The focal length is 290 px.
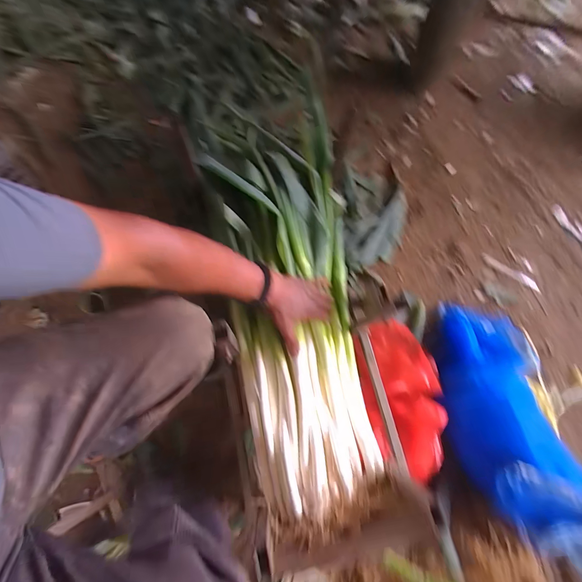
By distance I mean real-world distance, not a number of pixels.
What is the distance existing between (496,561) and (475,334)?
1.693 ft

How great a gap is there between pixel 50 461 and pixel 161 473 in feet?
1.296

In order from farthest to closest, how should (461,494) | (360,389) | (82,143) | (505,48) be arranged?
(505,48)
(82,143)
(461,494)
(360,389)

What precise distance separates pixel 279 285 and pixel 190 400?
413 millimetres

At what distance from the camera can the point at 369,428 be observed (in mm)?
654

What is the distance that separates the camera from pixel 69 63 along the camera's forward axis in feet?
3.297

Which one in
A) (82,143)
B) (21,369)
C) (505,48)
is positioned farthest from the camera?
(505,48)

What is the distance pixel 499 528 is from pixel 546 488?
16.6 cm

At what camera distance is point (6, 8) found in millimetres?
924

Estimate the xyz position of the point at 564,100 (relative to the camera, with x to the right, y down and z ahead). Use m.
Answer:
(1.116, -0.775, 1.196)

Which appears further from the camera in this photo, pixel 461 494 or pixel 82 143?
pixel 82 143

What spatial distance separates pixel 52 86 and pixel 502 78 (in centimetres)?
178.8

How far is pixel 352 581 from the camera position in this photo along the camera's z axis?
0.584 metres

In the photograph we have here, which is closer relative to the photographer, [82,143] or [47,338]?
[47,338]

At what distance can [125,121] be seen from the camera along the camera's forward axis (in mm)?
982

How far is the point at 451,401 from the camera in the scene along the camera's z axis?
855 mm

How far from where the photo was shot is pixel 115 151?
911mm

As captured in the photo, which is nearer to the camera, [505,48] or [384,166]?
[384,166]

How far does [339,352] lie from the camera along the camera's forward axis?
664mm

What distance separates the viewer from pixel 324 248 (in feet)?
2.007

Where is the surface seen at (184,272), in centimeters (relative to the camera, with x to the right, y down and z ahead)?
(-13.5, -2.3, 37.1)

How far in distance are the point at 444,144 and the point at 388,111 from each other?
24.8 cm

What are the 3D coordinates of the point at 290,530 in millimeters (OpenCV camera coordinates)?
(-1, 397, 485)
